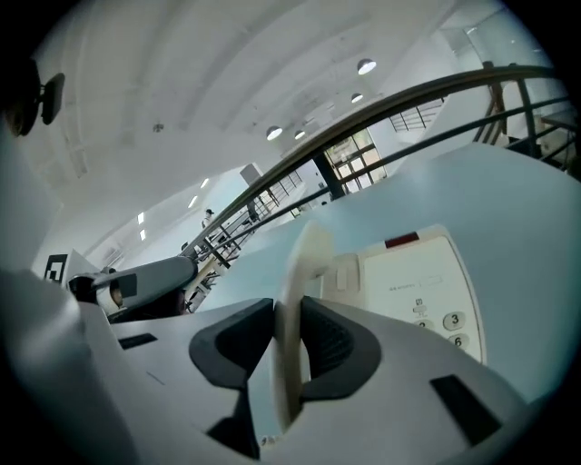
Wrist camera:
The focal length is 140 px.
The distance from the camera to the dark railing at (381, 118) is 0.39m.
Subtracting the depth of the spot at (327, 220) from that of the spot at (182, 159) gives 2.25m.
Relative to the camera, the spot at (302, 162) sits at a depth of 0.63m.
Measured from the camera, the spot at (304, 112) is 4.63m away.
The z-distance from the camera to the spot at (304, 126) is 5.17m.
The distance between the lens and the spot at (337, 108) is 4.33m.
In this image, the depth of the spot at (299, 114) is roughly 4.72m.
